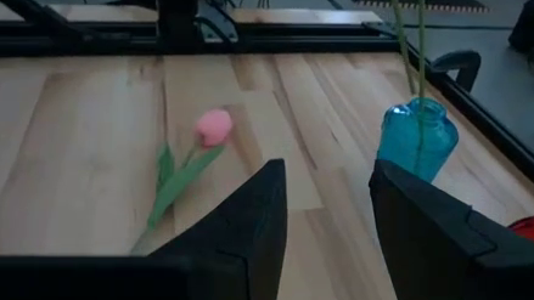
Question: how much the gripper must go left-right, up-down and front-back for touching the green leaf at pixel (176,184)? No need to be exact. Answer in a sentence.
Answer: The TCP reaches the green leaf at pixel (176,184) after a tool-frame translation of 12 cm to the left, 13 cm down and 20 cm forward.

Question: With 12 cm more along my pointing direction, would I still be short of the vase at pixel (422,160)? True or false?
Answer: true

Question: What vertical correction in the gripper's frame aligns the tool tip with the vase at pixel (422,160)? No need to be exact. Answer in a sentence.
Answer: For the arm to point straight at the vase at pixel (422,160), its up/down shift in gripper coordinates is 11 cm down.

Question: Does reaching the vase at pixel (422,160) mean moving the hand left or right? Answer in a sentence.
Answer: To bring the tool in line with the vase at pixel (422,160), nudge it right.

